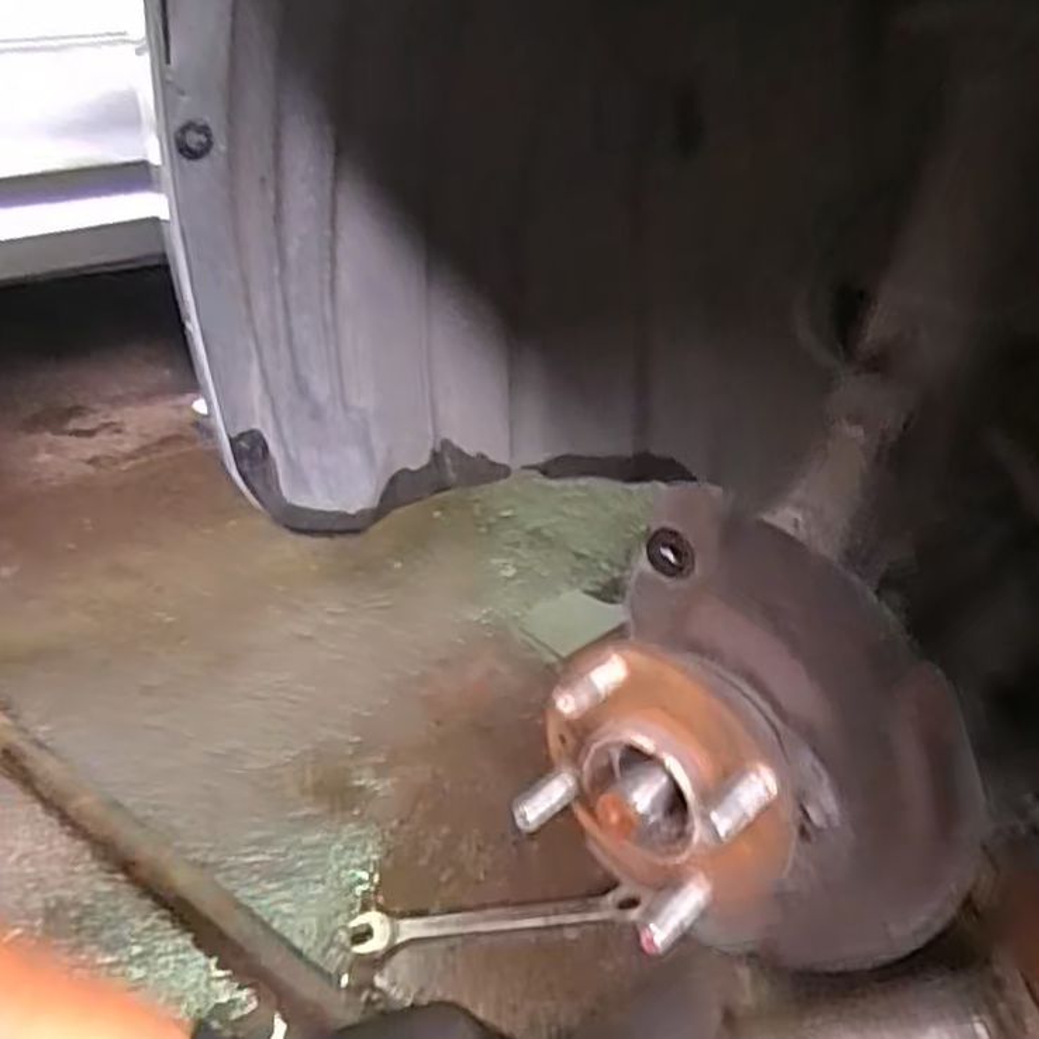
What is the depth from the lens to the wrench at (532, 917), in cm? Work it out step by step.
Edges: (347, 937), (644, 909)
Real size across the line of sight ≈ 23.2 cm
Size in the image = √((644 - 347)² + (937 - 909)²) = 298 px
Focal length ≈ 920 px
Distance from the camera = focal length · real size / size in the image = 920 · 23.2 / 298 = 71.6 cm
